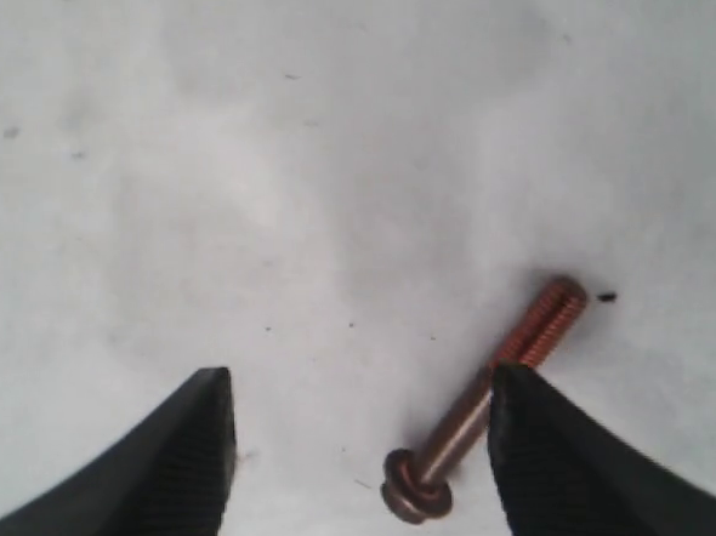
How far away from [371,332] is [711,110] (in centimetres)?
8.7

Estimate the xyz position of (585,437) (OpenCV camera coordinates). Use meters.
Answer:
(0.033, 0.024, 0.088)

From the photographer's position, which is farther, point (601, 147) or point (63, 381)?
point (63, 381)

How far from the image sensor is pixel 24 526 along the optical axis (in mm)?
68

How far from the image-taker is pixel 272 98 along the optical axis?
0.469 ft

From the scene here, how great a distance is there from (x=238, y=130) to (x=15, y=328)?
0.125 m

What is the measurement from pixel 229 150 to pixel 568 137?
0.082m

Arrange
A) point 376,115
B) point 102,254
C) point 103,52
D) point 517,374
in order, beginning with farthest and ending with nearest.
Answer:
point 102,254, point 103,52, point 376,115, point 517,374

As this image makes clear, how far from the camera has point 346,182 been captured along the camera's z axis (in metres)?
0.142

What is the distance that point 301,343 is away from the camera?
0.164 m

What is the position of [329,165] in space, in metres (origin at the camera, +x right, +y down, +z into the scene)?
(-0.007, -0.025, 0.143)

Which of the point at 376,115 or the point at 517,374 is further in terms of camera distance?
the point at 376,115

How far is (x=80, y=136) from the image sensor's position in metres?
0.172

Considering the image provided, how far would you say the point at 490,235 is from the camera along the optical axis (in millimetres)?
132

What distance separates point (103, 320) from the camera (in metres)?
0.193

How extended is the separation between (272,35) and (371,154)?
3.6 cm

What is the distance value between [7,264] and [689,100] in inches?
8.07

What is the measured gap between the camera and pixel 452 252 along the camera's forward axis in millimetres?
137

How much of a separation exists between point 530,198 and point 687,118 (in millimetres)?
31

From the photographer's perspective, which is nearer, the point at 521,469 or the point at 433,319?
the point at 521,469

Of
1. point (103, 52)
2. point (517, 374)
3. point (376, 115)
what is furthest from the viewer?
point (103, 52)

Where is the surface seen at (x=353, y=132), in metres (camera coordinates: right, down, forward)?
(-0.001, -0.031, 0.137)

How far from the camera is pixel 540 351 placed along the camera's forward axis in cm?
13.4
